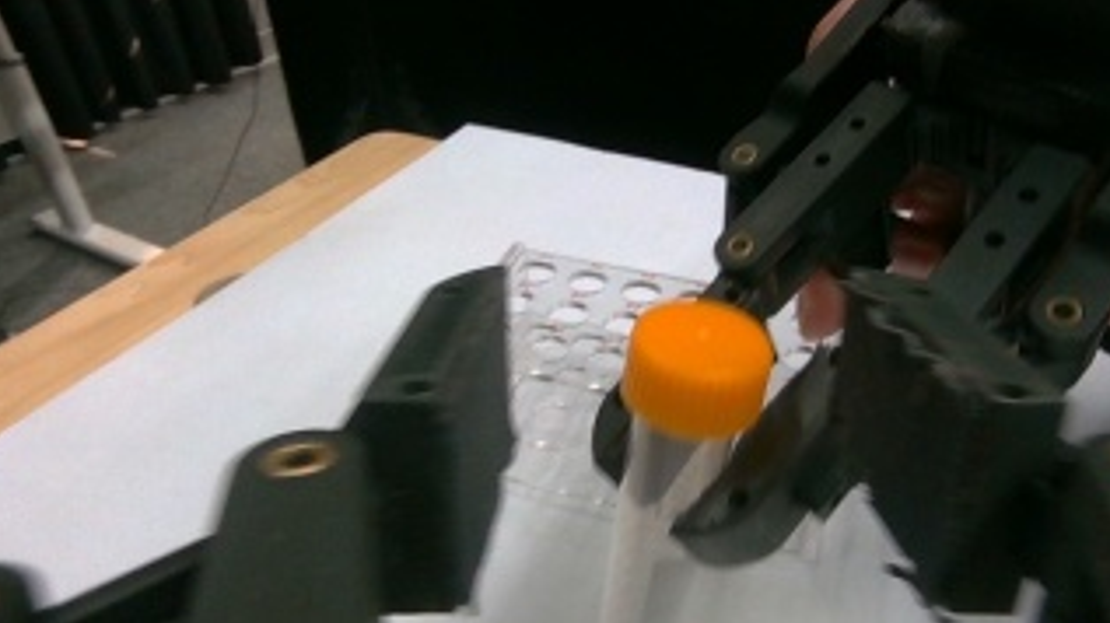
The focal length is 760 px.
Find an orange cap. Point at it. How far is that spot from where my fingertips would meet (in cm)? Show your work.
Where the fingertips would meet: at (670, 352), depth: about 11.4 cm
Orange cap: at (702, 355), depth: about 10.6 cm
Ahead = object depth - fingertip depth = 10.6 - 11.4 = -0.8 cm
Right of the fingertips: about 0.4 cm
Down from the fingertips: about 0.0 cm
Distance = sqrt(ahead^2 + right^2 + down^2) = sqrt((-0.8)^2 + 0.4^2 + 0.0^2) = 0.9 cm
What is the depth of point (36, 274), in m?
1.545
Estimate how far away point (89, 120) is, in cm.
203.9
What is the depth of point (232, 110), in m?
2.234
